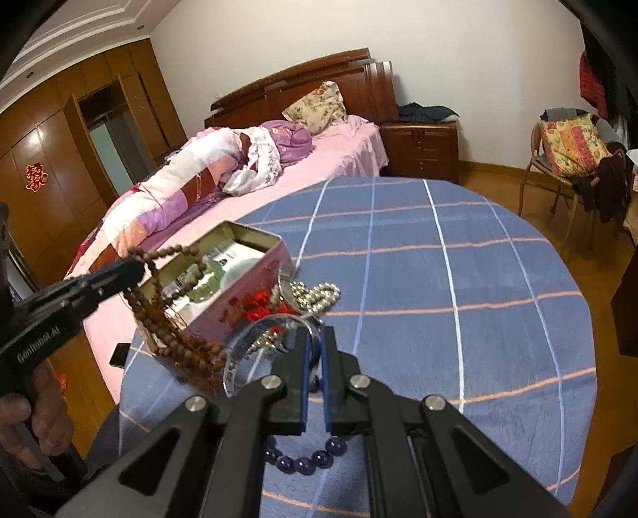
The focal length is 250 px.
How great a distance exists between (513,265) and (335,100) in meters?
1.717

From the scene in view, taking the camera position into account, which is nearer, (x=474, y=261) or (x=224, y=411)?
(x=224, y=411)

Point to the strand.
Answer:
(167, 319)

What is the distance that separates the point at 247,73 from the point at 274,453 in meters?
2.695

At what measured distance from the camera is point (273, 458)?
5.25 inches

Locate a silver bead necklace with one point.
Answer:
(319, 295)

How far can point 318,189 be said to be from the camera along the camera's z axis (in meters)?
0.447

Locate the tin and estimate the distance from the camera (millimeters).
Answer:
[255,271], 258 millimeters

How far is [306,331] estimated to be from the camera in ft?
0.364

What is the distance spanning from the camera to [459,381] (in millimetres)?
149

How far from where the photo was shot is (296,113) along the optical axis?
5.237 feet

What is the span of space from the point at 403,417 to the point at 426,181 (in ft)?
1.322

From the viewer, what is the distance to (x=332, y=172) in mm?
1021

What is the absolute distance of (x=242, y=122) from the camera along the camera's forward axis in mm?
2033

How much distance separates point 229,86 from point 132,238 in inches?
84.35

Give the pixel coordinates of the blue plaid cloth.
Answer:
(439, 279)

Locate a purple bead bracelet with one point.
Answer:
(303,459)

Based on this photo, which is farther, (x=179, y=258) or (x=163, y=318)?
(x=179, y=258)

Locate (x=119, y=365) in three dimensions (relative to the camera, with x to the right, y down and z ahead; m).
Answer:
(-0.508, 0.264, 0.422)

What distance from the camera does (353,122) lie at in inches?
58.74

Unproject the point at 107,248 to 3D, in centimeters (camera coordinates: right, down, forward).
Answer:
(-84.4, -5.9, 71.0)

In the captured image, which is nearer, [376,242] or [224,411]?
[224,411]

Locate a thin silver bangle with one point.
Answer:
[257, 332]
